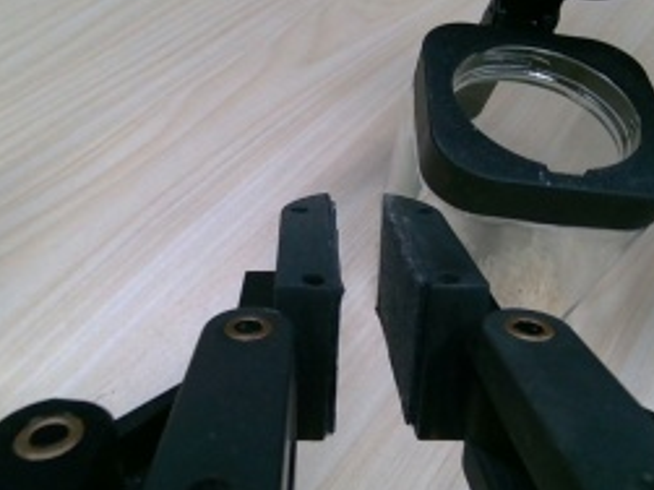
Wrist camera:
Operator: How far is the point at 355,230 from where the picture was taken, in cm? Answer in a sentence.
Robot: It's about 23.8 cm away.
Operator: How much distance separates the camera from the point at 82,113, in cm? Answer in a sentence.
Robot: The camera is 26.2 cm from the point at 82,113.
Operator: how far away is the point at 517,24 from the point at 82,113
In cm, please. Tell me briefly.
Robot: About 19.3 cm apart.
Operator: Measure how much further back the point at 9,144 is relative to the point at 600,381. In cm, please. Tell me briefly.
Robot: Something like 18.4 cm.
